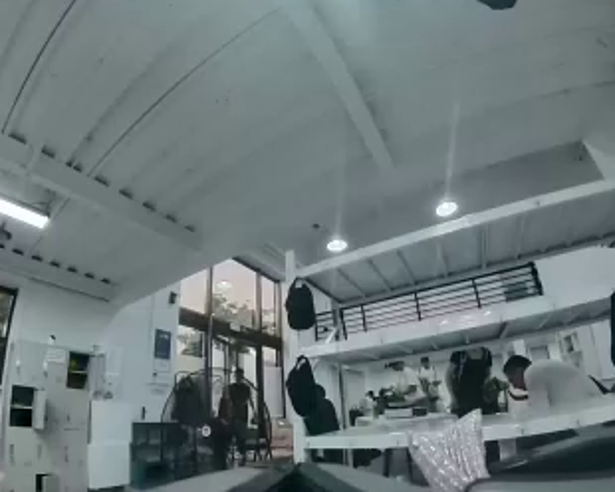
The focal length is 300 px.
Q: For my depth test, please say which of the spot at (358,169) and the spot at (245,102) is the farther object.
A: the spot at (358,169)
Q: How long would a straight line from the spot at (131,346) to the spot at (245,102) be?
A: around 3.31m
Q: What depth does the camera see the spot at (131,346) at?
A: around 3.42m
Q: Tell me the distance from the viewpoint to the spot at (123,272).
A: around 3.26m
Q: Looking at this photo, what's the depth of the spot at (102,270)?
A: around 3.18m
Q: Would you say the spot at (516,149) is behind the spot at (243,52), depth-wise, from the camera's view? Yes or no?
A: yes
